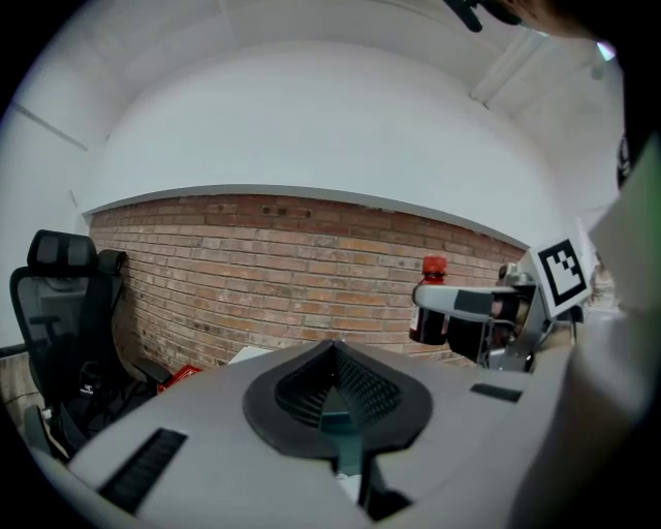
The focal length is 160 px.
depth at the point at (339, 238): 673 millimetres
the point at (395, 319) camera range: 670 millimetres
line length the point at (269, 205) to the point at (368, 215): 457 millimetres
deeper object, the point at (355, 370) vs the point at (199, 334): The point at (199, 334)
